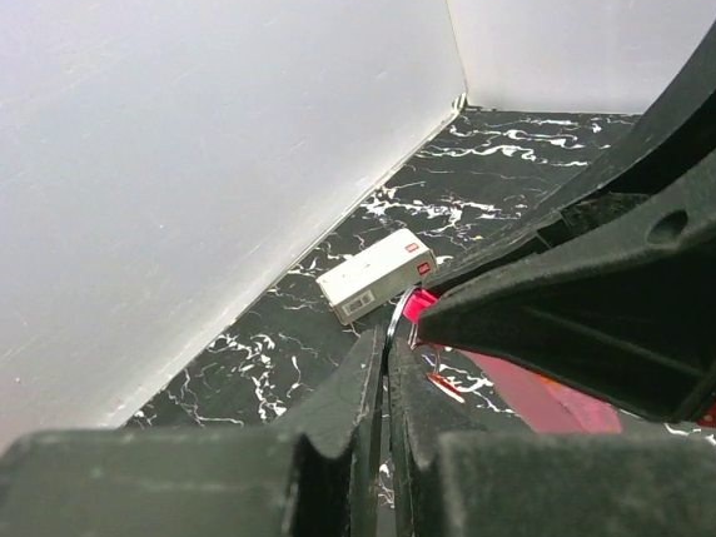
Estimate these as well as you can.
Query: How wide does the hand have to open to take the white box?
Result: 2.3 in.
Query: How long is the white box, as best you can tell?
Result: 4.3 in.
Query: Give the depth of the white box relative to the camera.
Result: 19.2 in.
